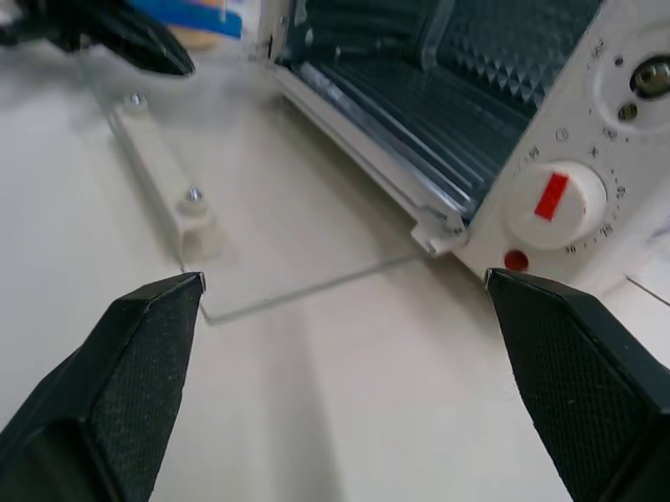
Depth reading at the surface at (220, 16) in inches? Format: JSON
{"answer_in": 14.7}
I'm trying to tell which is farther from the camera, the surface at (465, 310) or the surface at (621, 84). Format: JSON
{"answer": "surface at (465, 310)"}
depth from camera for the surface at (638, 71)
Give it in inches. Format: JSON
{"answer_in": 6.4}
For the surface at (284, 82) and the surface at (161, 157), which is farther from the camera? Format: JSON
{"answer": "surface at (284, 82)"}
